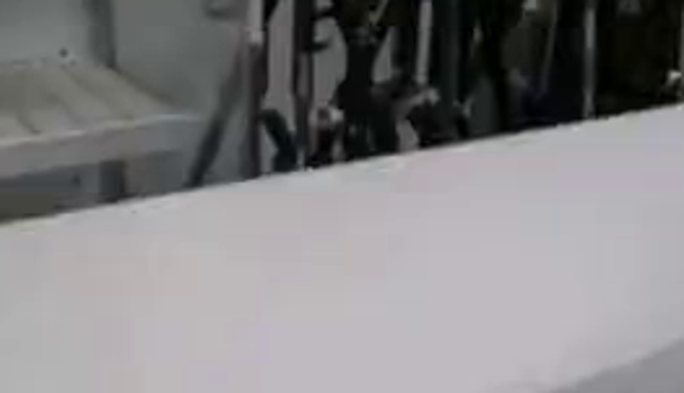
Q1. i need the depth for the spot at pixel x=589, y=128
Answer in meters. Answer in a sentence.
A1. The depth is 0.823 m.

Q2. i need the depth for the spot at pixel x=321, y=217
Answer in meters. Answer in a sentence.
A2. The depth is 0.592 m.

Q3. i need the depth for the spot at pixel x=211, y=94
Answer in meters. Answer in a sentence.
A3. The depth is 1.219 m.

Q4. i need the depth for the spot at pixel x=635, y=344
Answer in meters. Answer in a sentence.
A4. The depth is 0.454 m.

